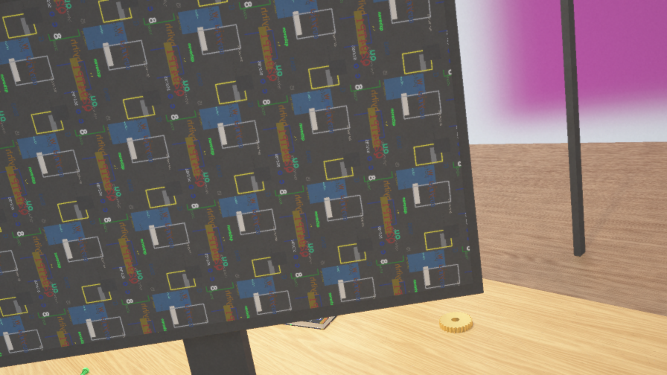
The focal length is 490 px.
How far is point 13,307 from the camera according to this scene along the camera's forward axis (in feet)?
1.445

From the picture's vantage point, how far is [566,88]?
2101 millimetres

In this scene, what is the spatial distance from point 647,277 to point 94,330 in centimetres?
213.9

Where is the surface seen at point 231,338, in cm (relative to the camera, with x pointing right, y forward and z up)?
(-9.7, 46.2, -14.3)

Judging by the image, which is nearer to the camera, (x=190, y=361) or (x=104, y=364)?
(x=190, y=361)

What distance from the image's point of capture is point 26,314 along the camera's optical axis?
0.442 m

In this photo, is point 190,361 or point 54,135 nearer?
point 54,135

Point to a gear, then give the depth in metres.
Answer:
(455,322), 0.632 metres

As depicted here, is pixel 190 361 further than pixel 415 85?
Yes

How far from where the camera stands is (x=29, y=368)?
0.710 meters

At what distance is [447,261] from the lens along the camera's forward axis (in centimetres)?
43.8

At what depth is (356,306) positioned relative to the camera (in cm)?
44.6

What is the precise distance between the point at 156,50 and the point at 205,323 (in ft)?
0.796

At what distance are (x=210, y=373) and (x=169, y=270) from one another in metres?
0.114

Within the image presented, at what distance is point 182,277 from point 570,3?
6.949 ft

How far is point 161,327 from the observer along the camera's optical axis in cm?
44.7

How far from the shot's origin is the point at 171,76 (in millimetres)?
399

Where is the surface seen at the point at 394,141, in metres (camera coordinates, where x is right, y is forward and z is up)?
(0.052, 0.413, 0.039)
